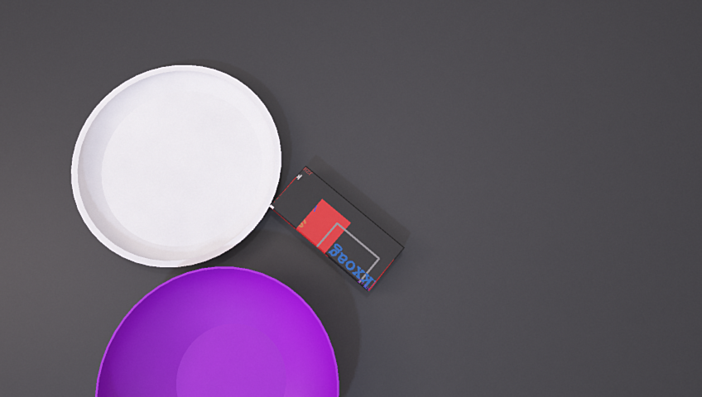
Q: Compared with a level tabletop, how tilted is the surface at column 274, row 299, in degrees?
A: 40
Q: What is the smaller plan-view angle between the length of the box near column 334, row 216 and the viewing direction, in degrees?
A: 47
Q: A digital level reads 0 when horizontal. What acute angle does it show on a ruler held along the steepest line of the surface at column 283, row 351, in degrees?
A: 25
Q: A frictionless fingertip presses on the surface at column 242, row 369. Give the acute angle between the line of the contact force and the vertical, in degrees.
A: 0
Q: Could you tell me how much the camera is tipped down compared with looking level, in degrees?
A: 78
